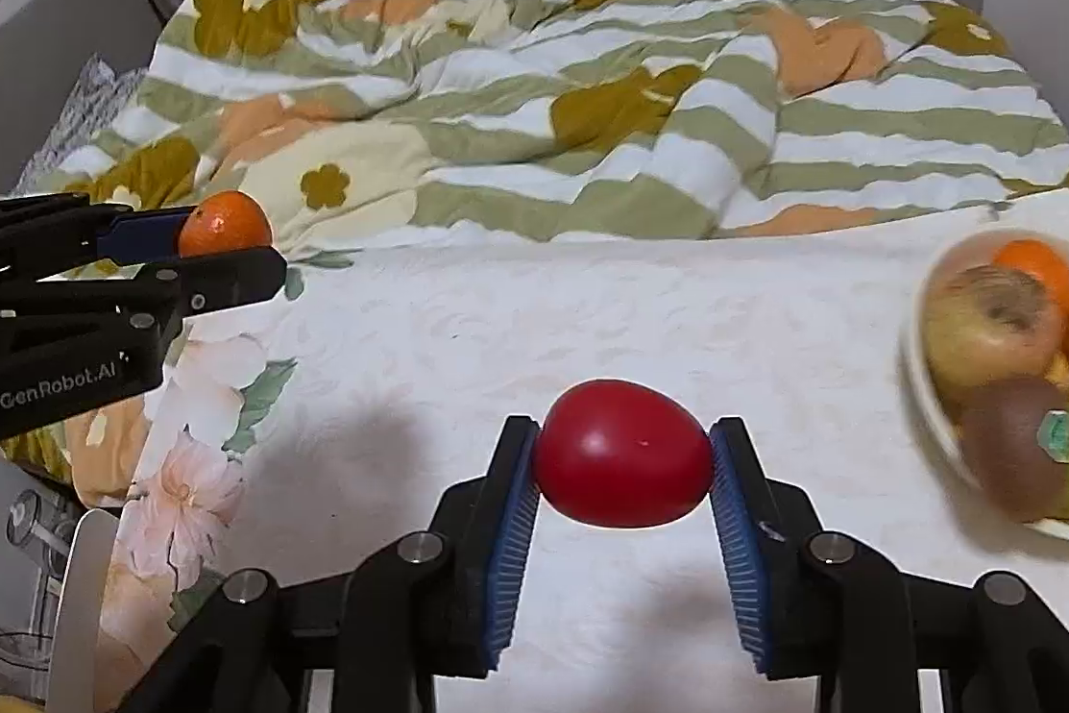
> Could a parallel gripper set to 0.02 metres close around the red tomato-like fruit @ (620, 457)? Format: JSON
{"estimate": false}
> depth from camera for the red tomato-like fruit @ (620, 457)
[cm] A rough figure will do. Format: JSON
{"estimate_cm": 10}
